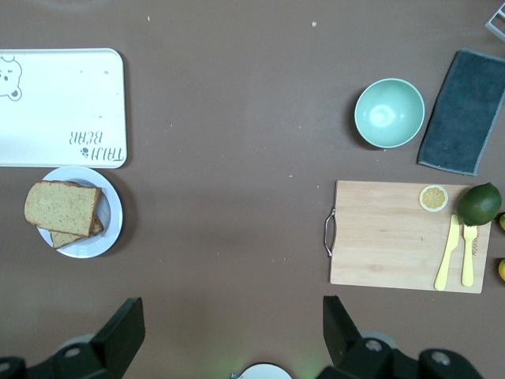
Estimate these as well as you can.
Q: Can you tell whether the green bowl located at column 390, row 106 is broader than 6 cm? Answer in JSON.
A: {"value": true}
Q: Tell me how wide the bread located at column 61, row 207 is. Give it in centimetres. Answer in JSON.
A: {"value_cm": 14.4}
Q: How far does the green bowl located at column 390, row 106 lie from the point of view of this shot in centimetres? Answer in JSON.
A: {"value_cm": 62.9}
